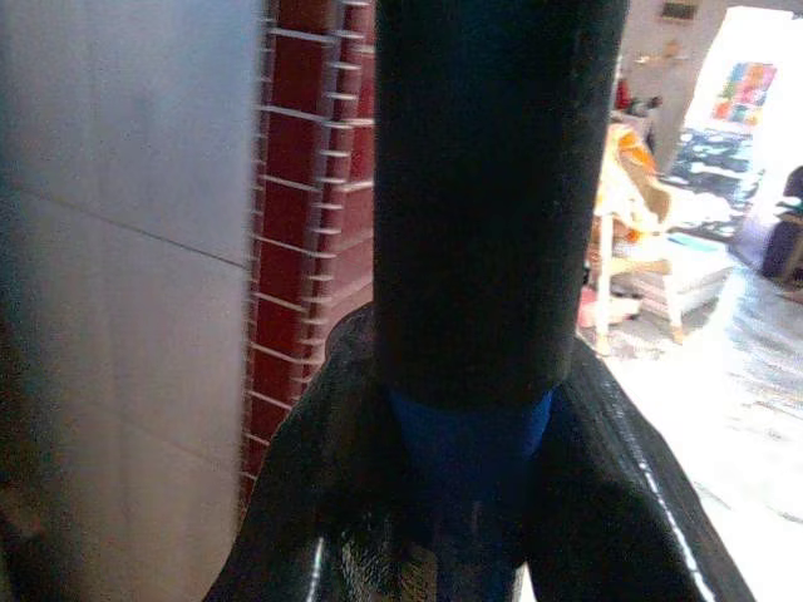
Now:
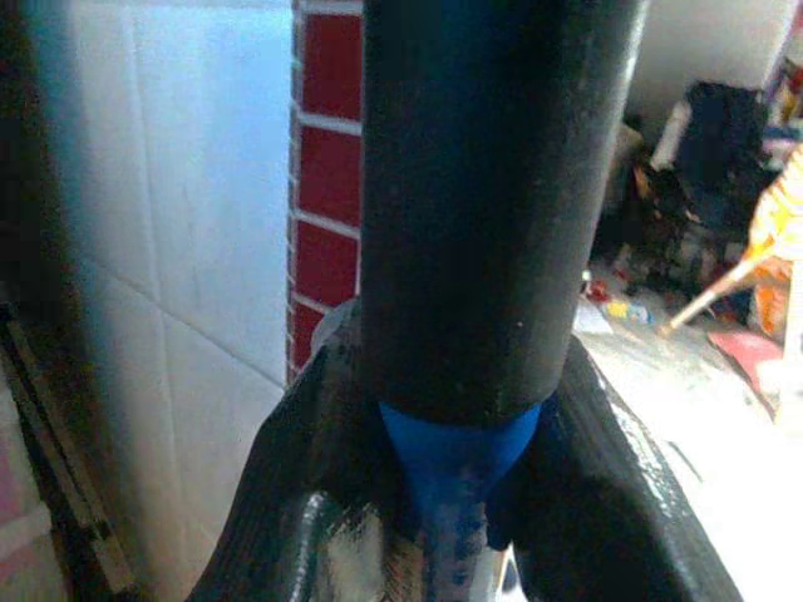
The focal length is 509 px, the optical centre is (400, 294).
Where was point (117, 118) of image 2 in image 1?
[72, 49]
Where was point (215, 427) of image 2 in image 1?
[179, 323]
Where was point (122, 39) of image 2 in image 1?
out of view
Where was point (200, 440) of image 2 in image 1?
[159, 342]
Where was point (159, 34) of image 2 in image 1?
out of view
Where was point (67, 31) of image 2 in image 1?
out of view
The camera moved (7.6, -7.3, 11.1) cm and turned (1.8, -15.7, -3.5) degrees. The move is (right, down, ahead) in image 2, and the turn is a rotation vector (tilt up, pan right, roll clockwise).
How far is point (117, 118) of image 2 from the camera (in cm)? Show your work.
Same point in image 1: (72, 49)
Lens distortion: small
Without the rotation = (72, 49) rotated by (-1.8, 15.7, 3.5) degrees = (259, 83)
Disparity in x = 259 − 117 = 142 px
Pixels from centre = 259 − 400 = -141 px
Depth = (focal length × move right − pixels from centre × move ahead) ÷ disparity = (509 × 7.6 − (-141) × 11.1) ÷ 142 = (3868.4 − (-1565.1)) ÷ 142 = 5433.5 ÷ 142 = 38.3 cm
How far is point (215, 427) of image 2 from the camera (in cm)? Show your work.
Same point in image 1: (179, 323)
Lens distortion: small
Without the rotation = (179, 323) rotated by (-1.8, 15.7, 3.5) degrees = (329, 328)
Disparity in x = 329 − 215 = 114 px
Pixels from centre = 329 − 400 = -71 px
Depth = (focal length × move right − pixels from centre × move ahead) ÷ disparity = (509 × 7.6 − (-71) × 11.1) ÷ 114 = (3868.4 − (-788.1)) ÷ 114 = 4656.5 ÷ 114 = 40.8 cm
